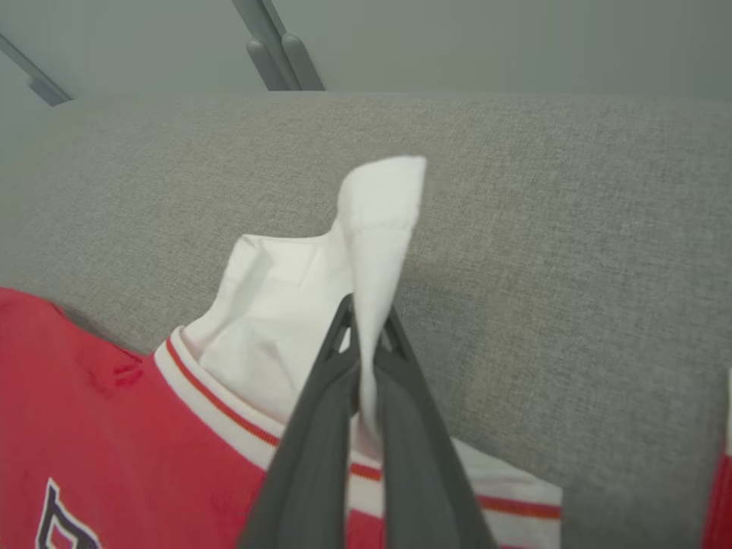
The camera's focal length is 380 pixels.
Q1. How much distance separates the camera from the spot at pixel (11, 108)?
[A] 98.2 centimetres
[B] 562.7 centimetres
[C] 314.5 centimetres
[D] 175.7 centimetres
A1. A

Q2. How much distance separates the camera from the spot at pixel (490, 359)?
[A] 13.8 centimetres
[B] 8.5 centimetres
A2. A

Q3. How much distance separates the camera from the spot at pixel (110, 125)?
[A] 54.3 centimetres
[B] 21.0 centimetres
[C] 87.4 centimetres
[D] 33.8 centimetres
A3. D

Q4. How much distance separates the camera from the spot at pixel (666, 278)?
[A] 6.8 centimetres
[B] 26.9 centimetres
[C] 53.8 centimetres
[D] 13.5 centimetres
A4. D

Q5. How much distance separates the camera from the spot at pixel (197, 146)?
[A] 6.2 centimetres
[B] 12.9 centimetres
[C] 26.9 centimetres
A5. C

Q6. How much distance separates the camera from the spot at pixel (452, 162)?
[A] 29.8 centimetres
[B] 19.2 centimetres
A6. B

